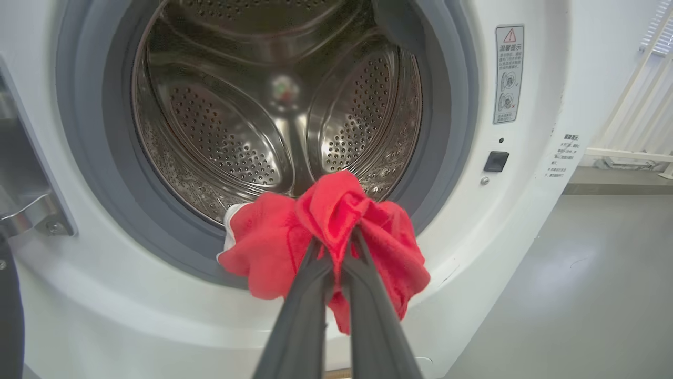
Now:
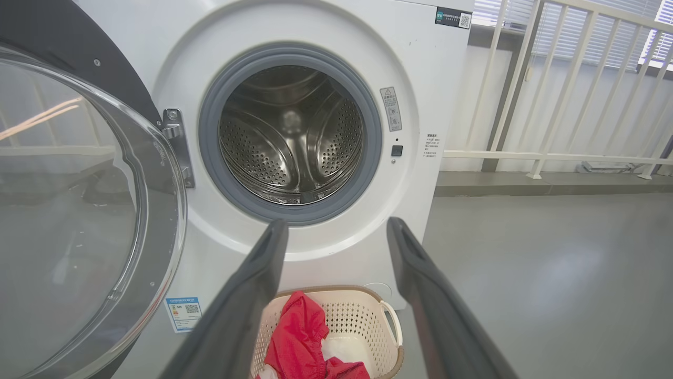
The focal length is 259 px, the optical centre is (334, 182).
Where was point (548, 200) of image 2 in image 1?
[576, 204]
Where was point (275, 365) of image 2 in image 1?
out of view
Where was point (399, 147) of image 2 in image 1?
[502, 156]
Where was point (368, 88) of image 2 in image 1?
[472, 24]
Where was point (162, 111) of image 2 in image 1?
out of view
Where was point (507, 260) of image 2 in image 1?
[553, 288]
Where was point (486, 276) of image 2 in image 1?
[534, 314]
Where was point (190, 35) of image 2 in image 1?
out of view
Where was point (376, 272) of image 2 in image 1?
[416, 348]
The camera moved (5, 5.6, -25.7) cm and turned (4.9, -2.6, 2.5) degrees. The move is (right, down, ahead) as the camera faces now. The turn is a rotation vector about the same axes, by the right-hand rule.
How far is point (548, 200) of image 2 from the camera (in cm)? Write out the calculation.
Match in image 1: (576, 204)
Lens distortion: too large to triangulate
Estimated depth ≈ 140.2 cm
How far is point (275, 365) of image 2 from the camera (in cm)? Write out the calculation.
Match in image 1: out of view, so can't triangulate
Estimated depth ≈ 46.3 cm
